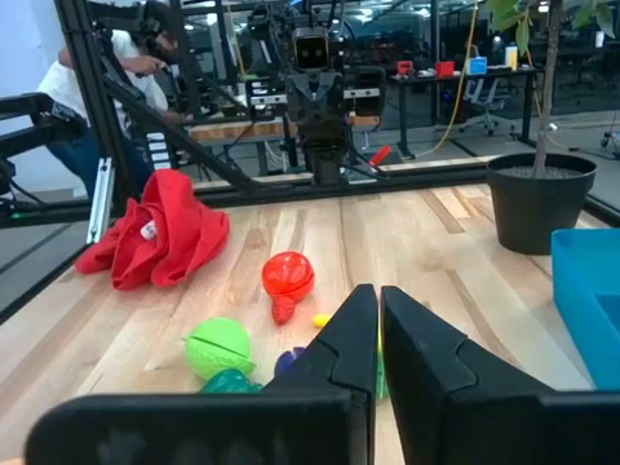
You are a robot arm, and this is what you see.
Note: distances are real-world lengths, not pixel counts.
The vector from point (69,291) to point (361,211) has a length of 40.8 centimetres.
Measured from the camera, point (361,211) is 66.8 centimetres away.
The distance from the camera to point (97,366) is 38.2 centimetres.
Point (69,291) and point (243,140) differ in depth, and the closer of them is point (69,291).
The actual distance between point (260,336) and point (592,206) is close to 48.2 centimetres.
